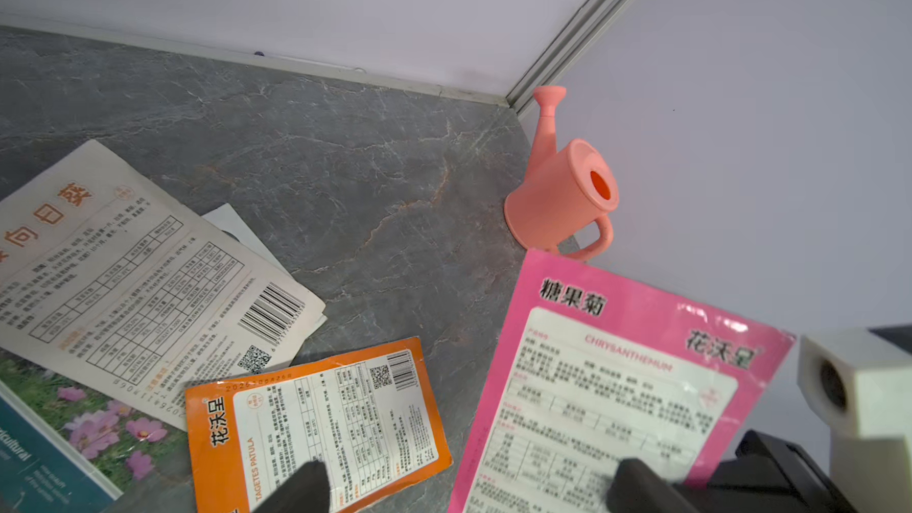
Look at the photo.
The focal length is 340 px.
1. Must the pink packet at pixel (x=626, y=370) travel right to line up horizontally with the gripper, which stays where it is?
no
2. Is the orange packet at pixel (x=347, y=410) found to the left or right of the pink packet at pixel (x=626, y=370) in this wrist-cam image?
left
3. Does a forward move of 0.03 m take the gripper's fingertips past the pink packet at pixel (x=626, y=370)?
no
4. The orange packet at pixel (x=347, y=410) stays put; to reach it, must the pink packet at pixel (x=626, y=370) move farther from the camera or closer to it?
farther
